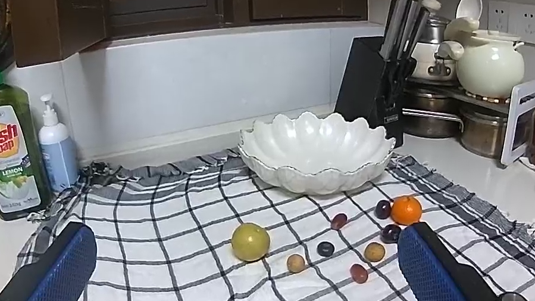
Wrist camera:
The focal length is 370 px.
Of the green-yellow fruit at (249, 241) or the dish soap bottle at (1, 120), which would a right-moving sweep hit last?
the green-yellow fruit
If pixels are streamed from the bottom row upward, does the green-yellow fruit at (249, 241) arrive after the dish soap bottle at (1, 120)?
no
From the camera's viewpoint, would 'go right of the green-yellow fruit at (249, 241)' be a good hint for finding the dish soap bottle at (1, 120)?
no
